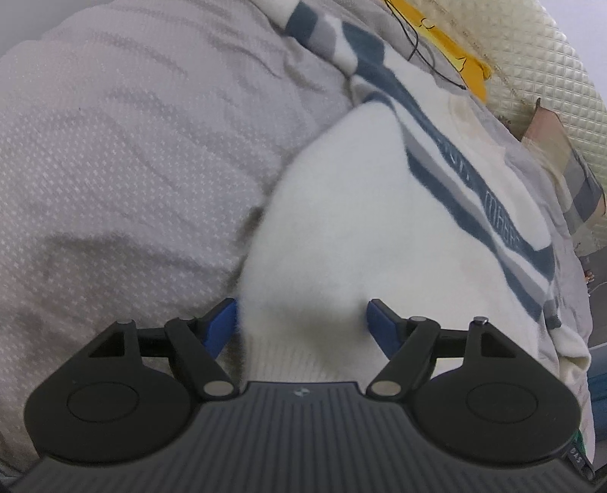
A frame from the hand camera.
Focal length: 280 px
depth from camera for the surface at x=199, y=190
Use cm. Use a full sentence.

The distance between the lens and the surface at x=199, y=190 is 18.2 centimetres.

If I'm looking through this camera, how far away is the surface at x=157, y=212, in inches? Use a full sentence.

Relative to the camera, the surface at x=157, y=212 sits at a depth of 6.3 inches.

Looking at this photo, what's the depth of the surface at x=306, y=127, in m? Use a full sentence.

The surface at x=306, y=127 is at a depth of 0.259 metres.

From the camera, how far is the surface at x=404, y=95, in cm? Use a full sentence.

The camera is separated from the surface at x=404, y=95 by 37.9 centimetres.

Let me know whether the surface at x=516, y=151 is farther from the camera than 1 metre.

No

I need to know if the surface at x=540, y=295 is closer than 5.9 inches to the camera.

No

